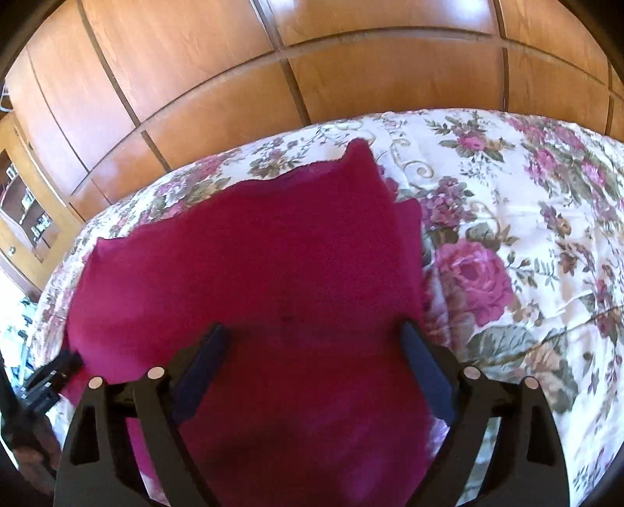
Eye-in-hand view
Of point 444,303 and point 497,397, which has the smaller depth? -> Point 497,397
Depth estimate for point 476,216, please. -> 148mm
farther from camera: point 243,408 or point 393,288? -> Point 393,288
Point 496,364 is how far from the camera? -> 87mm
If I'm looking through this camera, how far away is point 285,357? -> 108mm
